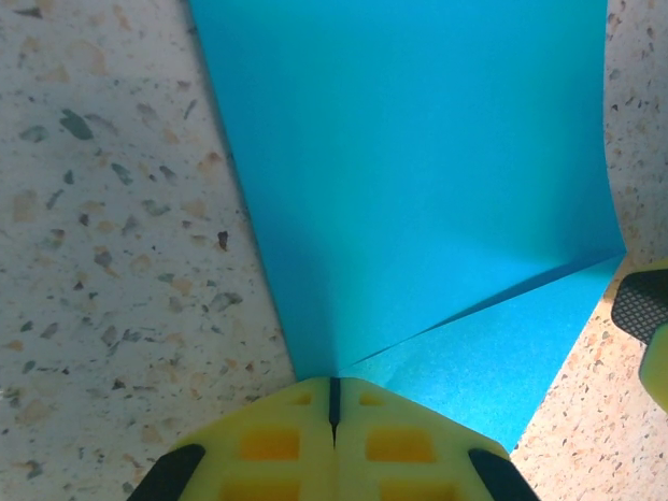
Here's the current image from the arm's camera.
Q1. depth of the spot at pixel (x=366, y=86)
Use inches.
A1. 3.2 inches

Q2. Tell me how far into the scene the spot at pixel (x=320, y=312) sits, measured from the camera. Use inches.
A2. 3.5 inches

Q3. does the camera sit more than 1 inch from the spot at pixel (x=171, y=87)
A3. yes

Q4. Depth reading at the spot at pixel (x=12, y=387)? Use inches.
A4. 2.7 inches

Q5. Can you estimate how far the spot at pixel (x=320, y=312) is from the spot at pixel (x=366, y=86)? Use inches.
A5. 1.8 inches

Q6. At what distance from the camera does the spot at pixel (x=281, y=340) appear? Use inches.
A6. 3.4 inches

